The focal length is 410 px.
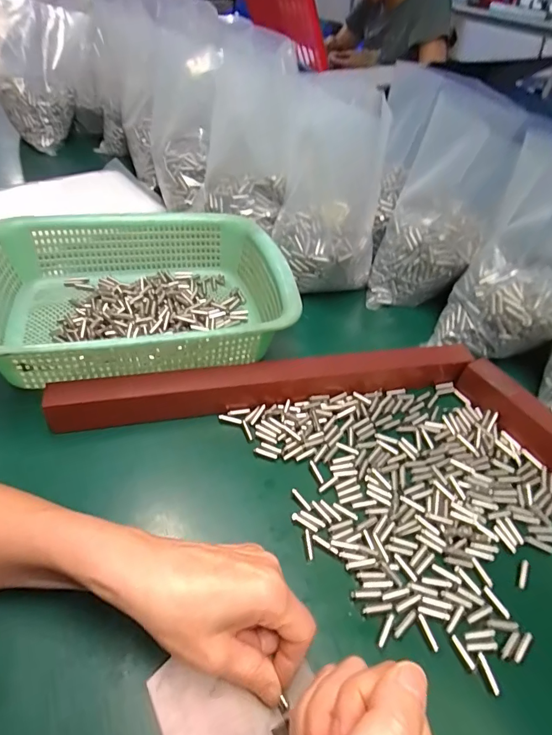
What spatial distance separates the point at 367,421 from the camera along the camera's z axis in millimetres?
391

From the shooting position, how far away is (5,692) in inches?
9.00

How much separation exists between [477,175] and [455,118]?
0.061m

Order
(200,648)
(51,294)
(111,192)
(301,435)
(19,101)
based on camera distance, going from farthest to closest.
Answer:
(19,101) > (111,192) > (51,294) > (301,435) > (200,648)

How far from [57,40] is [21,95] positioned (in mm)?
111

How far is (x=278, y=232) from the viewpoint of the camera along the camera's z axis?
19.56 inches

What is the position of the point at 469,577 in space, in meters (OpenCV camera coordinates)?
(0.139, 0.151, 0.300)

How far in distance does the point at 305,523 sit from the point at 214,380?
13.9 centimetres

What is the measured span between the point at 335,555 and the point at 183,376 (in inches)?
7.48

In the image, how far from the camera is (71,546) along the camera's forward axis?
226mm

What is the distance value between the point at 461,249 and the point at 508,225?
59 millimetres

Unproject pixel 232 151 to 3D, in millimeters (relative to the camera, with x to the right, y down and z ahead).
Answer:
(-54, -269, 510)

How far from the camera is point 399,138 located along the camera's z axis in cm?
51.3

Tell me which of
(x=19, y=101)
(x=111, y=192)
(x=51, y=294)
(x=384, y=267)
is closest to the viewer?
(x=51, y=294)

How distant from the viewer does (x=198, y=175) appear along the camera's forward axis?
596 millimetres

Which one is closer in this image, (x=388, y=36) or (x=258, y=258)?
(x=258, y=258)

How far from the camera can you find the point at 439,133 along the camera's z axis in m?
0.437

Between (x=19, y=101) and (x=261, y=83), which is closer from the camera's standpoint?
(x=261, y=83)

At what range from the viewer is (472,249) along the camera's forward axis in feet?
1.549

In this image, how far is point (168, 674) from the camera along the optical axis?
0.242m

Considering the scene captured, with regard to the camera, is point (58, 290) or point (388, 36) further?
point (388, 36)

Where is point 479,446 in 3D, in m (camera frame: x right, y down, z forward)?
(0.187, 0.072, 0.382)

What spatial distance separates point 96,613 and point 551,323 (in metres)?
0.450
